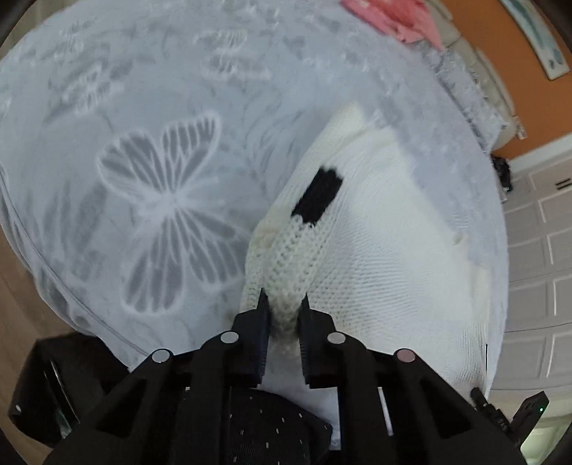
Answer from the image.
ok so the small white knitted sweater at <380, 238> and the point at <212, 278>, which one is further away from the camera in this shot The small white knitted sweater at <380, 238> is the more distant one.
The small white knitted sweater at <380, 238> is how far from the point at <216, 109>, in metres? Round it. Roughly 0.21 metres.
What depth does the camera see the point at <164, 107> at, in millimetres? Approximately 157 millimetres.
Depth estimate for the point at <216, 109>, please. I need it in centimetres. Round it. Its depth is about 18 centimetres.
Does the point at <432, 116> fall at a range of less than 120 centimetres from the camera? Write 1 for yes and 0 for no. 1
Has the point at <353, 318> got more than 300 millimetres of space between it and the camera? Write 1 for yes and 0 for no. 0
